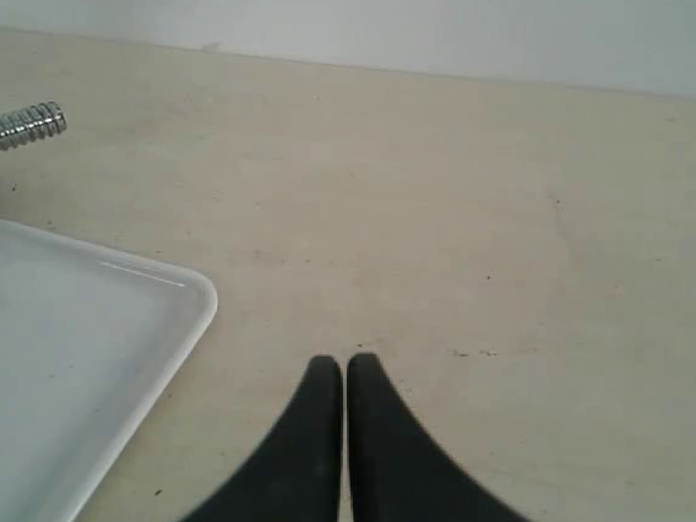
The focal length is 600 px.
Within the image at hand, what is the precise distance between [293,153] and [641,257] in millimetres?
283

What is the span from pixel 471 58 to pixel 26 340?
1.610 ft

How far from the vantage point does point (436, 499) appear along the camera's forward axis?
0.071 metres

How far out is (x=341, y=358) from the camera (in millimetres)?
346

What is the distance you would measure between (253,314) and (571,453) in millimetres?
190

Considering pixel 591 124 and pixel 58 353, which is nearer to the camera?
pixel 58 353

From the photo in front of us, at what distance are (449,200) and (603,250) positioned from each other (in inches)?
4.65

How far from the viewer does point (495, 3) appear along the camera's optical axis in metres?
0.582

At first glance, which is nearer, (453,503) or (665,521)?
(453,503)

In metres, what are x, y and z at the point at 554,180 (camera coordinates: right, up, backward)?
(0.174, 0.068, -0.508)

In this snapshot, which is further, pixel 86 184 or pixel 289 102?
pixel 289 102

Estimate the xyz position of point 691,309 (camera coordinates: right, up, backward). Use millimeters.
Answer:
(223, -31, -397)

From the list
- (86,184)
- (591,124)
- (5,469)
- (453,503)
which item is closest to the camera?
(453,503)

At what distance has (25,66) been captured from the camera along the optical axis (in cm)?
61.1

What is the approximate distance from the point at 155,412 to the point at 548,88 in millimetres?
529

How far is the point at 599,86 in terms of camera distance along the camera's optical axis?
24.70 inches

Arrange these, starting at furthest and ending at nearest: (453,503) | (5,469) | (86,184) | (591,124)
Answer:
(591,124)
(86,184)
(5,469)
(453,503)

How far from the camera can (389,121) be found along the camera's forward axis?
0.573m

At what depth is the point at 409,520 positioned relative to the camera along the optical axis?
66 mm

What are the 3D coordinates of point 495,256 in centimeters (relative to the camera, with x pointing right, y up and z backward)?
(10.4, 0.3, -42.5)

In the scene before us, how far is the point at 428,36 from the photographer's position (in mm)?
617

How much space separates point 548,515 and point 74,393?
0.784ft

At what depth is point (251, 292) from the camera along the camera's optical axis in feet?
1.252
